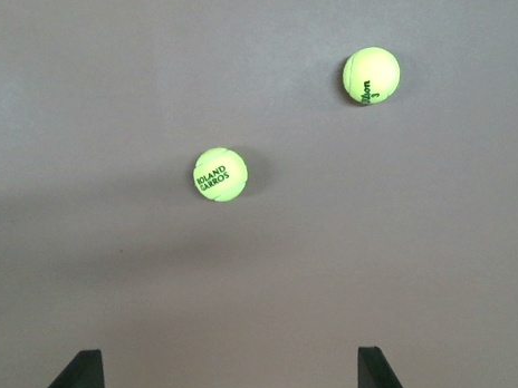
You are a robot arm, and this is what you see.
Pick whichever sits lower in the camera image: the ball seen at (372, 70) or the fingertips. The fingertips.
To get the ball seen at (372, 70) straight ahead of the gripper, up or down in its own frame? Up.
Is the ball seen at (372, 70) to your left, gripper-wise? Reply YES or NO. NO.
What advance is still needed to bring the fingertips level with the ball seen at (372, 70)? 36.4 cm.
